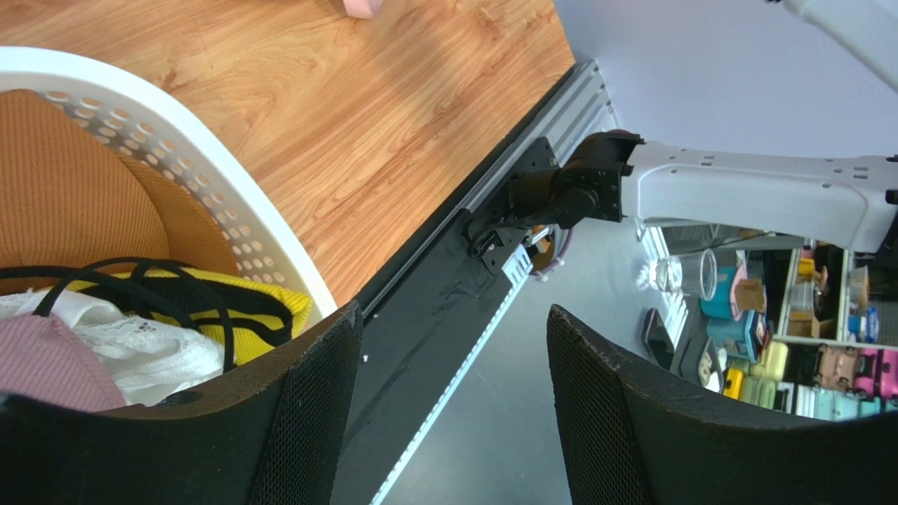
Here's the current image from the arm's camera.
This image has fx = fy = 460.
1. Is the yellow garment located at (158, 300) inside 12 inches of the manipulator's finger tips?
yes
